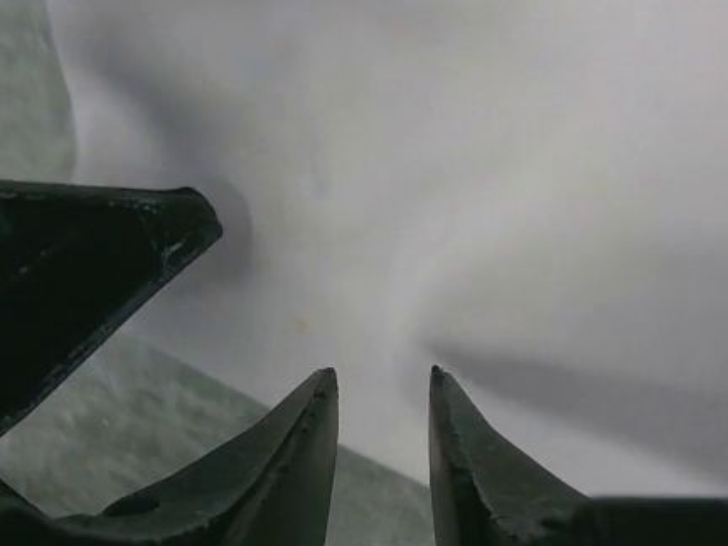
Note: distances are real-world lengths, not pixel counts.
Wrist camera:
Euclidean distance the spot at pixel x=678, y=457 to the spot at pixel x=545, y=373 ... 0.04m
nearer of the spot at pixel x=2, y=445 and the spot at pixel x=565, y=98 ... the spot at pixel x=565, y=98
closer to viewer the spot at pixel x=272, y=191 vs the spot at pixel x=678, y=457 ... the spot at pixel x=678, y=457
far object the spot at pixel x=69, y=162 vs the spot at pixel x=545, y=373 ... the spot at pixel x=69, y=162
